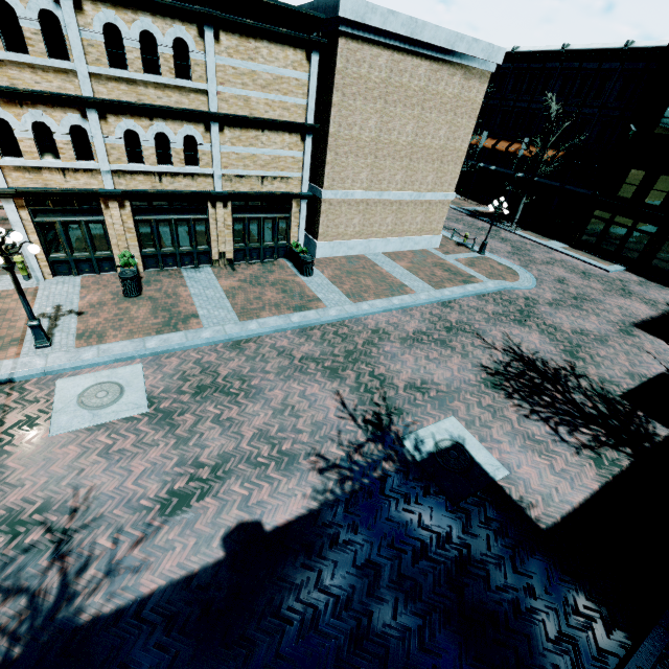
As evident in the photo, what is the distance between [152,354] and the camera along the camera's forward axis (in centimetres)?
1048

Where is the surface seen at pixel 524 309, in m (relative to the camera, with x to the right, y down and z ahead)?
(9.52, -1.23, 16.78)

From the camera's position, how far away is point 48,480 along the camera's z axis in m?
7.01

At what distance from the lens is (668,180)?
2212cm

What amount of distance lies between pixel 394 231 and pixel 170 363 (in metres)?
15.0

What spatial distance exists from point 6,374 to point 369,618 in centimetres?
1061

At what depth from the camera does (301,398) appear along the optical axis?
32.3 ft

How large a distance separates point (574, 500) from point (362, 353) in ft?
23.2

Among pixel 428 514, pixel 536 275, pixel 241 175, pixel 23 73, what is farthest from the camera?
pixel 536 275

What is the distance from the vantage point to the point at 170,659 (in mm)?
5090

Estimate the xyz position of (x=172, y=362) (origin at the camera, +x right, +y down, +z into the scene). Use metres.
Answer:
(-5.02, 0.86, 10.40)

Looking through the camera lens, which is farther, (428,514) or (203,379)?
(203,379)

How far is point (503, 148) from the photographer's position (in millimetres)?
34156

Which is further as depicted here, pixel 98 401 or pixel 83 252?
pixel 83 252

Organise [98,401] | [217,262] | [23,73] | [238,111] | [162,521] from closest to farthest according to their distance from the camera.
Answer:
[162,521]
[98,401]
[23,73]
[238,111]
[217,262]

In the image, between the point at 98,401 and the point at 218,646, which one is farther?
the point at 98,401

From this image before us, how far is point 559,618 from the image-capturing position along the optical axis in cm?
618

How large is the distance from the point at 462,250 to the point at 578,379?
1290 centimetres

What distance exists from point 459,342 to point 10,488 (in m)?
13.7

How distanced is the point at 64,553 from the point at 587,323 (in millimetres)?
20715

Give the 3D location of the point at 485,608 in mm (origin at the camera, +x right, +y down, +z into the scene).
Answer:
(2778, 5047, 6152)

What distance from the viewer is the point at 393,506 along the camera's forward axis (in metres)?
7.52

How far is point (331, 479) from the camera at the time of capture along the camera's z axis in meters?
7.87
